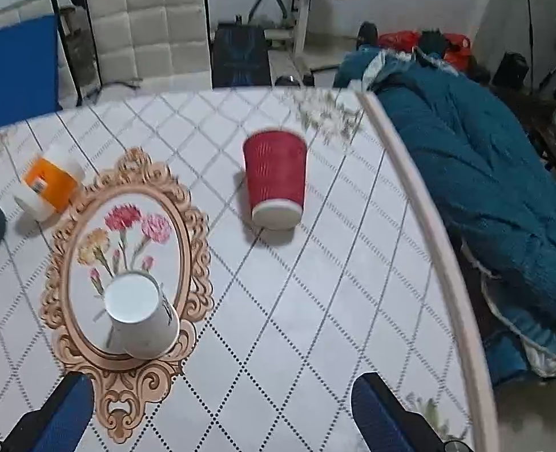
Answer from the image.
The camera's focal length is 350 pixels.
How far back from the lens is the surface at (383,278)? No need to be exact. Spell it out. forty-two centimetres
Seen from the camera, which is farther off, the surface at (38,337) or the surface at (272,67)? the surface at (272,67)
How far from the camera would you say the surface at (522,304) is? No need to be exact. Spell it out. eighty-seven centimetres
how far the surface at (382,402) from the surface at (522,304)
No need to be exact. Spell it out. one hundred eight centimetres
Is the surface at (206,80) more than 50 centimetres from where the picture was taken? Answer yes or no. yes
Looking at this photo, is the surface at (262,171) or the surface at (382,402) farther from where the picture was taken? the surface at (262,171)
